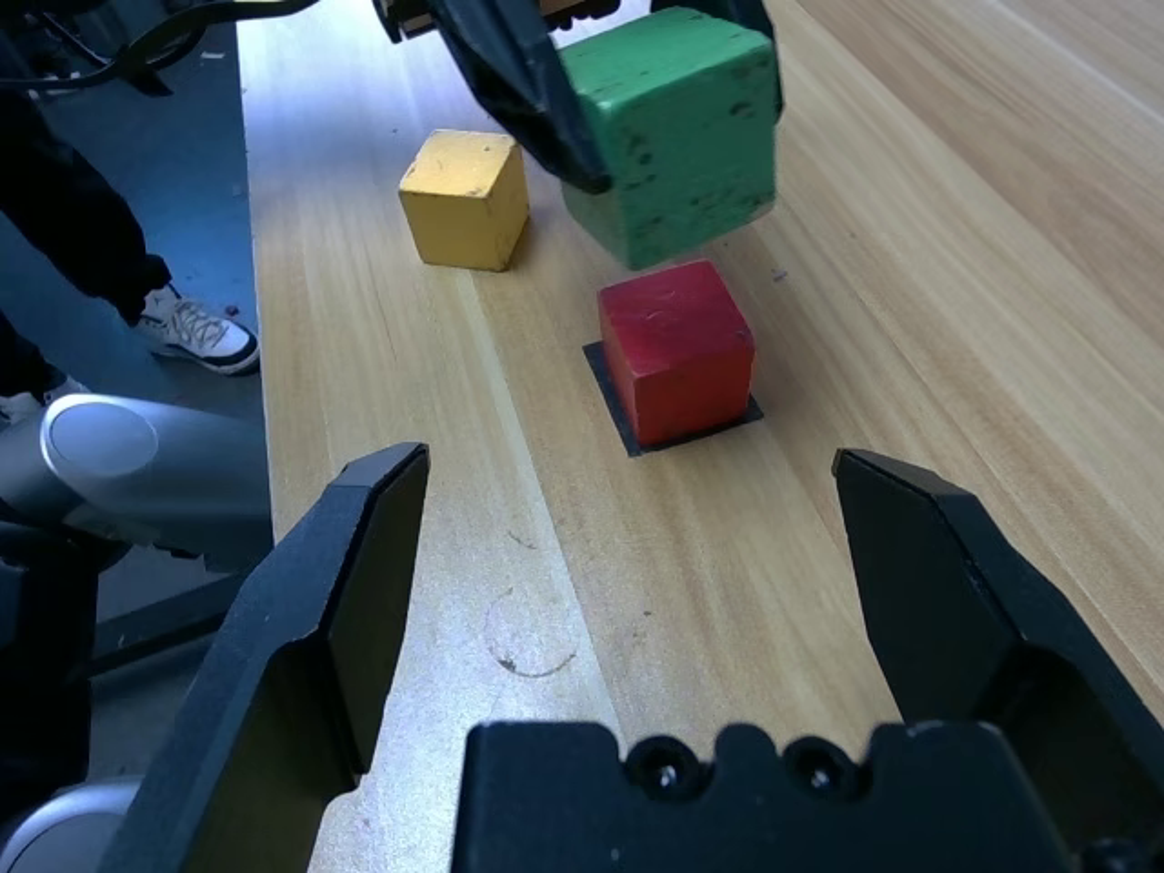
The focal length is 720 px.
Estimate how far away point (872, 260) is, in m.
0.285
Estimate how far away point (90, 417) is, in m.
0.410
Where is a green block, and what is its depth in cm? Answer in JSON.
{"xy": [677, 86], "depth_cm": 14.7}
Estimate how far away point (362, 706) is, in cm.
8.9
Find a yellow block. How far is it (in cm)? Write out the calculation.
Location: (462, 190)
Opposite edges: (460, 266), (468, 133)
Size in the image = sqrt((468 - 460)^2 + (266 - 133)^2) = 133 px
Physical size: about 5.4 cm
Depth = focal length * physical size / size in the image = 720 * 5.4 / 133 = 29.2 cm
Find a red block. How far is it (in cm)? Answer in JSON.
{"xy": [677, 337], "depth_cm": 22.4}
